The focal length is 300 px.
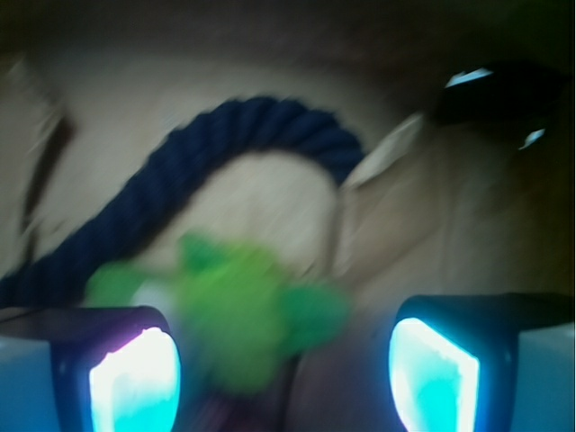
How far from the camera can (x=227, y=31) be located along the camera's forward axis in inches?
4.35

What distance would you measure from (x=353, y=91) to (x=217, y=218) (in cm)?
7.6

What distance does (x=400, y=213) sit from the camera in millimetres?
121

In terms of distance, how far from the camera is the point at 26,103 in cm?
10.7

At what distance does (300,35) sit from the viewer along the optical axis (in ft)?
0.36

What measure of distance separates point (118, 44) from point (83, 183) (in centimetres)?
5.5

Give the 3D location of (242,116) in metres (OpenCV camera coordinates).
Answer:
(-0.012, -0.040, 0.114)

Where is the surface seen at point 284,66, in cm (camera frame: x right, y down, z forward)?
(0.4, -6.2, 11.7)

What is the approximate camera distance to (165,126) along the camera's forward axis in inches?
4.52

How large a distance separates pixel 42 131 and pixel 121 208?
0.05 metres

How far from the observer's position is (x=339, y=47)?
113mm

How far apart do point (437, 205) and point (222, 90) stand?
0.329 feet

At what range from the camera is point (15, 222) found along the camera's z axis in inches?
4.03

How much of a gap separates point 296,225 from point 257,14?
81 millimetres

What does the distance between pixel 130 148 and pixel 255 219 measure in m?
0.06

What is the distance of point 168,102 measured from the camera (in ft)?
0.38

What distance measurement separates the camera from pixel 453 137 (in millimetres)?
126

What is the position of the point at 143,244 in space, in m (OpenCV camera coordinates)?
(-0.048, 0.009, 0.108)
